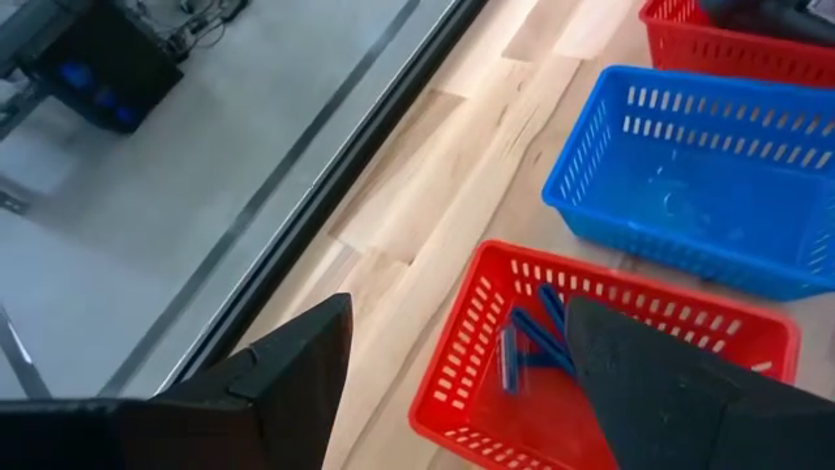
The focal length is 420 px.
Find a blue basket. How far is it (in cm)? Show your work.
Position in the image: (692, 183)
Edges: (684, 270), (710, 77)
Apparent size = √((710 − 684)² + (270 − 77)²) = 195 px
Actual size ≈ 11.9 cm
Depth = focal length × actual size ÷ apparent size = 420 × 11.9 ÷ 195 = 25.6 cm
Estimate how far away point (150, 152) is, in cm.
215.0
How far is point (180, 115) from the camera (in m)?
2.26
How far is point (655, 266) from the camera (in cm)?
25.9
